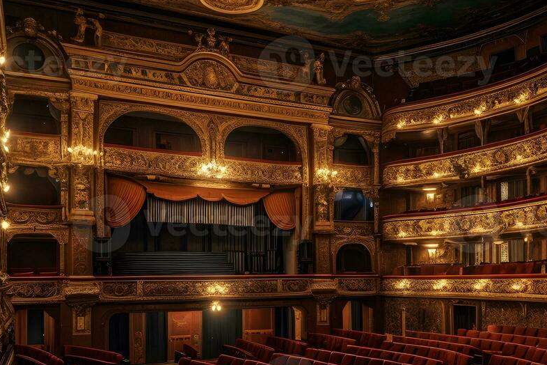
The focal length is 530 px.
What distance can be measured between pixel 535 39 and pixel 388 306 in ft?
29.8

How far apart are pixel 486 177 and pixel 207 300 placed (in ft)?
29.3

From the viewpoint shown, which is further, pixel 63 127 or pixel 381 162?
pixel 381 162

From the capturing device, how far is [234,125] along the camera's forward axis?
15364 mm

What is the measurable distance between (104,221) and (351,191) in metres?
8.04

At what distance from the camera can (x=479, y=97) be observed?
15.1 m

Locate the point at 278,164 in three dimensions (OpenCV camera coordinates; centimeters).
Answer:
(18, -49, 1568)

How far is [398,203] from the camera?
1720 centimetres

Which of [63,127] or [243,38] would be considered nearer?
[63,127]

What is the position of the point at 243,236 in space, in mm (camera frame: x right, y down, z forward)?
(-898, 1731, 16777)

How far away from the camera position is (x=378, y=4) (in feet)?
50.5

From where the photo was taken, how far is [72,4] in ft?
49.3

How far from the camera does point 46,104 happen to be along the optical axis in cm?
1515

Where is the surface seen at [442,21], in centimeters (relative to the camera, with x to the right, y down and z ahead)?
(523, -491, 1637)

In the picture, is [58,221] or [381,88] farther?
[381,88]

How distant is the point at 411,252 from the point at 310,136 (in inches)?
197

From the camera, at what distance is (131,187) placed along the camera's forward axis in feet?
47.3

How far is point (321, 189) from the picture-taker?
15796 mm

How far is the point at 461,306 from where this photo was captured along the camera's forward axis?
14209 millimetres

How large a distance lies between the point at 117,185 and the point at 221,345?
5523mm

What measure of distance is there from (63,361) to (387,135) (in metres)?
11.1
